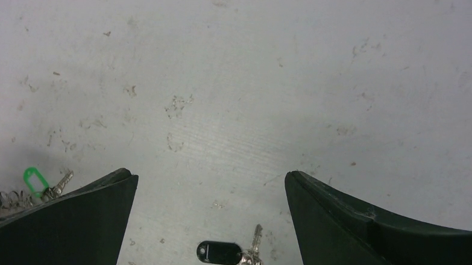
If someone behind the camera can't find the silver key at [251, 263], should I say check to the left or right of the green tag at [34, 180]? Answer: Right.
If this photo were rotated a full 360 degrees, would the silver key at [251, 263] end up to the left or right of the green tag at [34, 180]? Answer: Right.
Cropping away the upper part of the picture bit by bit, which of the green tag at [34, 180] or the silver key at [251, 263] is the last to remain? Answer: The silver key.
